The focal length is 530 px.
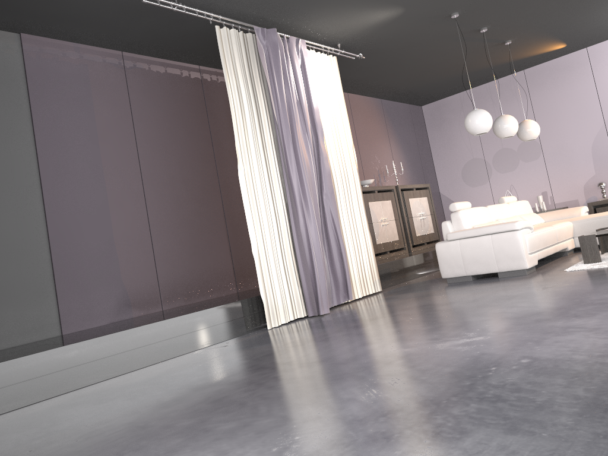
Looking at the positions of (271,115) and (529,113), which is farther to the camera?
(529,113)

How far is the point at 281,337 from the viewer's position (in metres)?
4.09

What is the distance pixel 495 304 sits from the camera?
3765mm

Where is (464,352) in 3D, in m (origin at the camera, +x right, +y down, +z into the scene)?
(0.78, 0.73, 2.55)

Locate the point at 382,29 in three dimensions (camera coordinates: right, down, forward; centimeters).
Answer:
(91, -202, 615)

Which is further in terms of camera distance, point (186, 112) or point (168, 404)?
point (186, 112)

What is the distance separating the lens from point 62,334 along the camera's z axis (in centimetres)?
446

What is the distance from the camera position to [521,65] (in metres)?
8.78

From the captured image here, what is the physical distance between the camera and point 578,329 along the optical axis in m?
2.61

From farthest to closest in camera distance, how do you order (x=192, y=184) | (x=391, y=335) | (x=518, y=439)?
(x=192, y=184), (x=391, y=335), (x=518, y=439)

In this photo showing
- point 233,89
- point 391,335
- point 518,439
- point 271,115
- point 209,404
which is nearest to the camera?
point 518,439

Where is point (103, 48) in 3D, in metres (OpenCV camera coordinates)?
(-2.02, -1.54, 5.31)

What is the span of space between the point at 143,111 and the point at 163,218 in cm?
115

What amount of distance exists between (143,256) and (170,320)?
125cm

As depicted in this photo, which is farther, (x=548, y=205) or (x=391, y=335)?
(x=548, y=205)

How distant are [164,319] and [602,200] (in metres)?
6.93

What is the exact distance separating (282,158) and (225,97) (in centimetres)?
180

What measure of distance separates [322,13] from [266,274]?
2.75 metres

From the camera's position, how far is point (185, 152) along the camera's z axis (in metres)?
5.82

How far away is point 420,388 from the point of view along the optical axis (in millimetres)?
2120

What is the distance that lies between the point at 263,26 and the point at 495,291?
3458 mm

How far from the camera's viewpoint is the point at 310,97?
5.55 m

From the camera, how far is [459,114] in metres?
9.89
